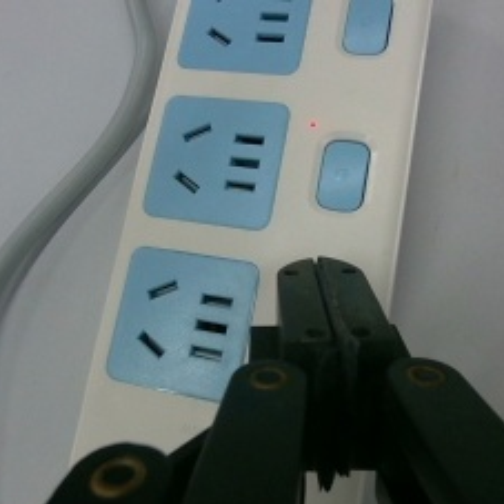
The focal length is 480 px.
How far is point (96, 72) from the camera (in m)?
0.173
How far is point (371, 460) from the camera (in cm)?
7.9
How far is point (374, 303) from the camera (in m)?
0.084
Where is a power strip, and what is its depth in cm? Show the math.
Location: (271, 176)
Edges: (131, 204), (394, 262)
Size in the image = √((394 − 131)² + (262 − 204)²) = 269 px
Real size ≈ 6.9 cm
Depth = focal length × real size / size in the image = 480 × 6.9 / 269 = 12.3 cm
